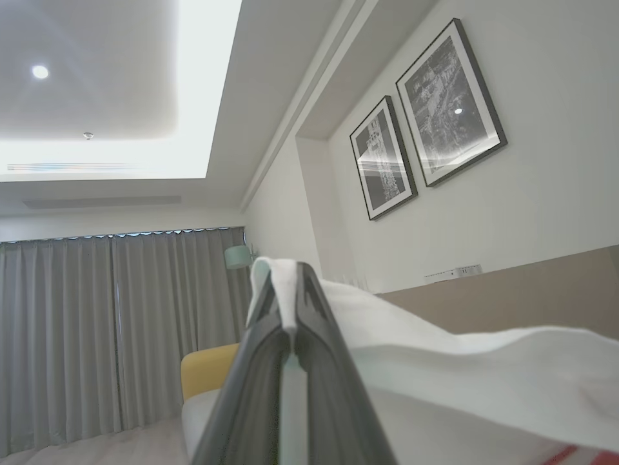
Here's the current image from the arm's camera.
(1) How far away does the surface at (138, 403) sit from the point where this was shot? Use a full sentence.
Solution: The surface at (138, 403) appears at a camera distance of 10.0 ft.
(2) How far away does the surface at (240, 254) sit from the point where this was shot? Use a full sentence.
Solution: The surface at (240, 254) appears at a camera distance of 11.0 ft.
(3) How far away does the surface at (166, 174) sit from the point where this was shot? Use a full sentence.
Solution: The surface at (166, 174) appears at a camera distance of 9.5 ft.
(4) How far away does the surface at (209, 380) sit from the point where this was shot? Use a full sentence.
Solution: The surface at (209, 380) appears at a camera distance of 8.5 ft.
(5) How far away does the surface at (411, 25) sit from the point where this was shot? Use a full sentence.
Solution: The surface at (411, 25) appears at a camera distance of 5.2 ft.
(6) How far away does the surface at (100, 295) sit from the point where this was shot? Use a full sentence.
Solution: The surface at (100, 295) appears at a camera distance of 10.4 ft.
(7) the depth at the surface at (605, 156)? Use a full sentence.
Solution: From the look of it, the surface at (605, 156) is 3.2 ft from the camera.
